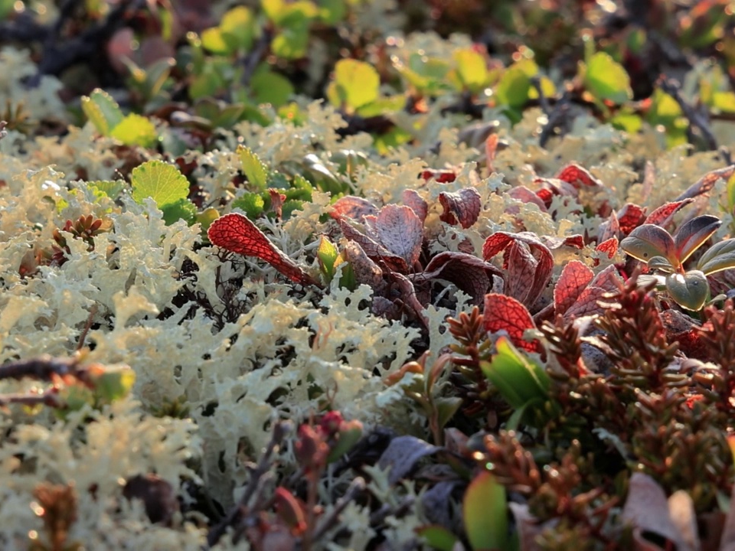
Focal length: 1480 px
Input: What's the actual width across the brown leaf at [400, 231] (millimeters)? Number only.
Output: 11
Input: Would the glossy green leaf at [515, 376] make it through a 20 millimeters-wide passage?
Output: yes
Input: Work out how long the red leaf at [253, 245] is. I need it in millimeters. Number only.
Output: 27
